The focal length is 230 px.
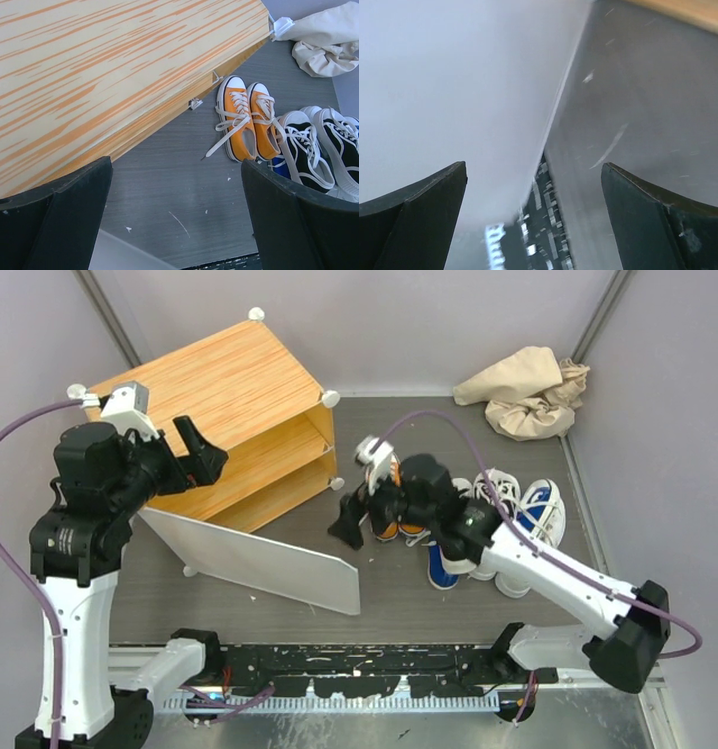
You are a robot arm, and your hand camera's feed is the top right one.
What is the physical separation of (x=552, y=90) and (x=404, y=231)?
33.1 cm

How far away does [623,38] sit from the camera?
371 mm

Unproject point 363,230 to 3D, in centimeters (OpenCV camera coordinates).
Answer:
(-4.7, 2.6, 6.1)

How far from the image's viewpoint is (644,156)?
321 millimetres

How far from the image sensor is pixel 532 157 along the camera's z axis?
375 millimetres

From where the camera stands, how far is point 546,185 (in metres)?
0.36

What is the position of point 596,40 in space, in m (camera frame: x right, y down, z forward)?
(0.096, -0.157, 0.387)

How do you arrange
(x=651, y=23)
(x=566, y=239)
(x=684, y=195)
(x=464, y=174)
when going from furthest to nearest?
(x=651, y=23) > (x=566, y=239) > (x=684, y=195) > (x=464, y=174)

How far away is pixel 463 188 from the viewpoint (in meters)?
0.14

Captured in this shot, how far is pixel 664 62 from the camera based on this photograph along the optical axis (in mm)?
340

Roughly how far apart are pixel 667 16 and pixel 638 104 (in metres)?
0.15

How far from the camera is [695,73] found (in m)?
0.32

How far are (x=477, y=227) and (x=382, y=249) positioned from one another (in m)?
0.34

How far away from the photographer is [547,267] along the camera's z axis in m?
0.33

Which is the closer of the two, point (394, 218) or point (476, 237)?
point (394, 218)

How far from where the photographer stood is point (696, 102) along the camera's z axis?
0.31m

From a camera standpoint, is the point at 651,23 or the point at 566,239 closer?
the point at 566,239

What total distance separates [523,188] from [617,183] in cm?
26.4

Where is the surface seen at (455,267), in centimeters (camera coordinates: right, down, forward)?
(-13.8, 21.8, 37.6)

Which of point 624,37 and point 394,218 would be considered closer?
point 394,218

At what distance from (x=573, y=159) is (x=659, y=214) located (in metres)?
0.28

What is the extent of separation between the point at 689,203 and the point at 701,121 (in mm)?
280

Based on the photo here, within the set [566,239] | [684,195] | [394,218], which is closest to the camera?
[394,218]
